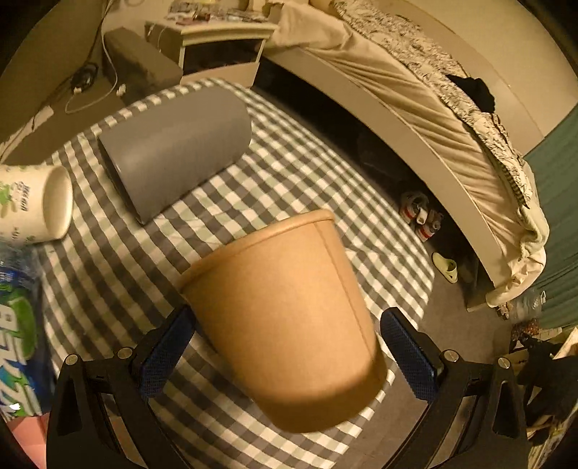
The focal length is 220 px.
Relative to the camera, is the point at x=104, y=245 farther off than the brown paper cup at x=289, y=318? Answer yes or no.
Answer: Yes
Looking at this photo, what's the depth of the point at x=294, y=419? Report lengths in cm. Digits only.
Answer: 7.0
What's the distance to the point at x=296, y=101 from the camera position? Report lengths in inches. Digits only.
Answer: 44.3
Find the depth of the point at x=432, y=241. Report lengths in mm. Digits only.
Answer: 1059
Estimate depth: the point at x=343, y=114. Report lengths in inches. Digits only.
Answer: 41.3
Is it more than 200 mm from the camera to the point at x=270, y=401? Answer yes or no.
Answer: No
